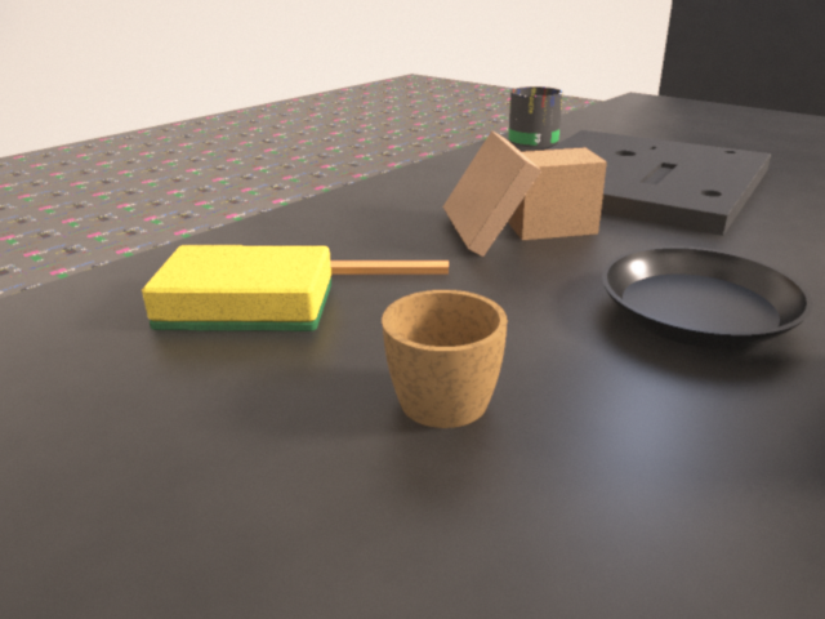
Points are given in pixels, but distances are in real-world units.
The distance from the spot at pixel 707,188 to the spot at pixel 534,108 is 9.1 in.
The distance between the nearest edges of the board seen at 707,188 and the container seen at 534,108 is 0.9 in.
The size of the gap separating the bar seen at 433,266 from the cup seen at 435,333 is 4.8 in.
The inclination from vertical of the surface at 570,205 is 0 deg.
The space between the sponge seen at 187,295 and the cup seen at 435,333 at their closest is 2.9 in.
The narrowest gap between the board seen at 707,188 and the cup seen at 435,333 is 10.6 in.
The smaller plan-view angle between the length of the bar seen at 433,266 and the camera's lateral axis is 2 deg.
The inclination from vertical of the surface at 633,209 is 0 deg.
